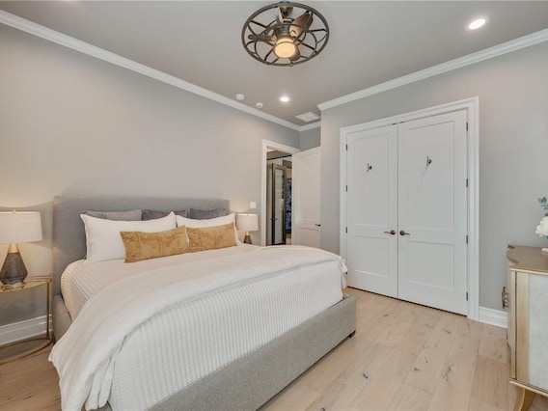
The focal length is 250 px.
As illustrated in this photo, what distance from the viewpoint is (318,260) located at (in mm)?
2033

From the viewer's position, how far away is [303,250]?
6.97 ft

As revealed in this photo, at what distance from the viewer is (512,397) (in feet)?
5.10

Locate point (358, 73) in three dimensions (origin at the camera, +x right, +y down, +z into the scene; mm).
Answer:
(995, -1547, 2978)

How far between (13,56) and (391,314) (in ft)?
14.1

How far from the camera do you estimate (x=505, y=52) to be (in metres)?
2.44

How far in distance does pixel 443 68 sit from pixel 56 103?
3943 mm

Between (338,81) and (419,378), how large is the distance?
3089mm

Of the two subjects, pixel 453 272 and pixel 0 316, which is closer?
pixel 0 316

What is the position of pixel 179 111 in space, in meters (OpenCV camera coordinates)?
(-1.19, -1.20, 3.26)

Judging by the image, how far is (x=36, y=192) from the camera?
2304 millimetres

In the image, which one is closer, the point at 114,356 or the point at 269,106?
the point at 114,356

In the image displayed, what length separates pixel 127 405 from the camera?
103 cm

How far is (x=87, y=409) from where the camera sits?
3.29 ft

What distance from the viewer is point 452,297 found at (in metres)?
2.75

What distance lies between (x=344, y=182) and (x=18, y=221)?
342 centimetres

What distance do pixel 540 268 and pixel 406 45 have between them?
218cm

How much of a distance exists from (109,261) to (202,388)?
58.9 inches

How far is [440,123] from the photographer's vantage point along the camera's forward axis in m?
2.81

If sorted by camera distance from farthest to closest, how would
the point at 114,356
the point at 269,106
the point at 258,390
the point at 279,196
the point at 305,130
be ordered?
the point at 279,196 > the point at 305,130 > the point at 269,106 > the point at 258,390 > the point at 114,356

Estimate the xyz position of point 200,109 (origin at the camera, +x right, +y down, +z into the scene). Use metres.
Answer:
(-0.99, -1.30, 3.46)

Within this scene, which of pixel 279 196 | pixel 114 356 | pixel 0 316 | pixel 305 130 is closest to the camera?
pixel 114 356

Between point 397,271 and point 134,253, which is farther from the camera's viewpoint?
point 397,271
